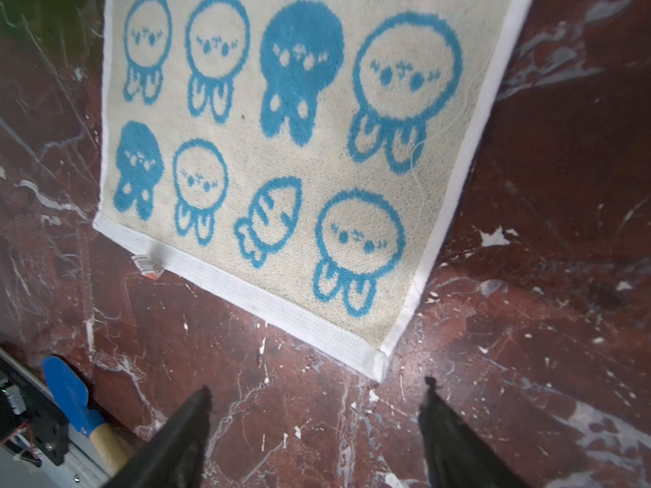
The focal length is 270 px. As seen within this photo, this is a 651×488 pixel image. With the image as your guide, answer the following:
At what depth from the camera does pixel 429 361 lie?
15.8 cm

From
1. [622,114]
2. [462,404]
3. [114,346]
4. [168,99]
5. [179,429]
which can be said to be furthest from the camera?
[114,346]

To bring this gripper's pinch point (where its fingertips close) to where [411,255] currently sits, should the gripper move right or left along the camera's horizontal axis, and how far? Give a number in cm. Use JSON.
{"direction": "right", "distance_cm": 5.2}

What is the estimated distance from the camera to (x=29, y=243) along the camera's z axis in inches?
11.39

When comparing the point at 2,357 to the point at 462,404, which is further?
the point at 2,357

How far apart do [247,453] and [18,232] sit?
34.3 cm

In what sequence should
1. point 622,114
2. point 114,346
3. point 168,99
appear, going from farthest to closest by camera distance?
point 114,346, point 168,99, point 622,114

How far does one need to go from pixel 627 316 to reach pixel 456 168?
9.3 centimetres

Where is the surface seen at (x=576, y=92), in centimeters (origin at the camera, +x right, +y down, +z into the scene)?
(10.4, -5.9, 12.1)

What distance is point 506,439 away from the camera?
150mm

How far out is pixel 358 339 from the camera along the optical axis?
17.0 centimetres

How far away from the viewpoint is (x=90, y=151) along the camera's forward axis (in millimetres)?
231

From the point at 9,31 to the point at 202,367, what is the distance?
34.8cm

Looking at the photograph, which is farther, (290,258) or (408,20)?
(290,258)

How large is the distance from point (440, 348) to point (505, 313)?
0.036 m

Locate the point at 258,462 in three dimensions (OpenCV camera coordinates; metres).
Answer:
(-0.054, 0.163, 0.216)

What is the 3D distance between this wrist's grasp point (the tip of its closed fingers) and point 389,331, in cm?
8.1

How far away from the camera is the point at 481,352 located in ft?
0.486

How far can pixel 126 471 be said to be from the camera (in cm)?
5.9

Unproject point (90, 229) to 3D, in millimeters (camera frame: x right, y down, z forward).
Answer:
(-222, -13, 248)

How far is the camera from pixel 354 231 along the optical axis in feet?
0.522

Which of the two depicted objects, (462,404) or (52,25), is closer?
(462,404)

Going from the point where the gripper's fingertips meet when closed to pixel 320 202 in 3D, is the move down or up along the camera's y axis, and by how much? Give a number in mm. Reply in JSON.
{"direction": "up", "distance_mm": 74}

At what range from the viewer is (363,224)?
0.156 meters

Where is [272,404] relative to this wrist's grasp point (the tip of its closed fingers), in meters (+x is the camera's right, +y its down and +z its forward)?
(-0.034, 0.061, 0.108)

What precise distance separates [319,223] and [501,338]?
0.110 metres

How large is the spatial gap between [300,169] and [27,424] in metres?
0.488
